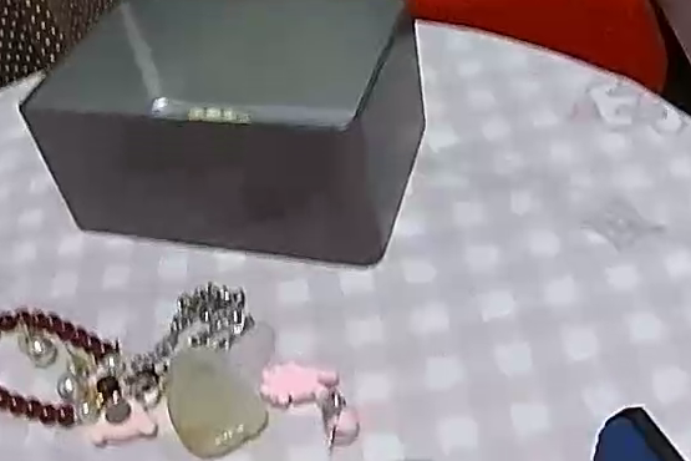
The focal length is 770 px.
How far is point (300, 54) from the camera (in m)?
0.343
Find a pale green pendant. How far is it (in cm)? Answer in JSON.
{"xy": [213, 410], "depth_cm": 24.9}
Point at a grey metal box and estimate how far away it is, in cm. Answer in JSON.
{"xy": [207, 117], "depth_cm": 26.4}
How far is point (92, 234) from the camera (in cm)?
33.6
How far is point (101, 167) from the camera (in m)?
0.302
